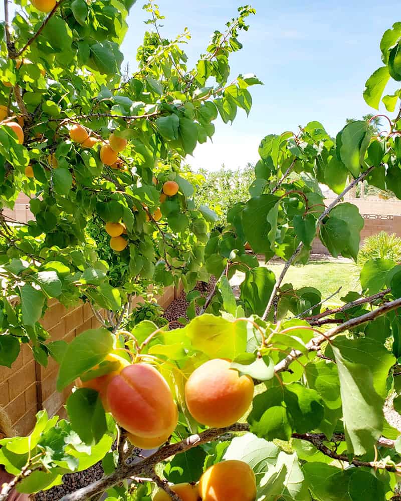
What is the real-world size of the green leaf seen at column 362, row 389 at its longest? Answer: approx. 0.078 m
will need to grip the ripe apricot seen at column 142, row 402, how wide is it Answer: approx. 0.043 m
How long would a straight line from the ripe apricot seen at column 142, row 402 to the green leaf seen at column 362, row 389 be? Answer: approx. 0.148 m
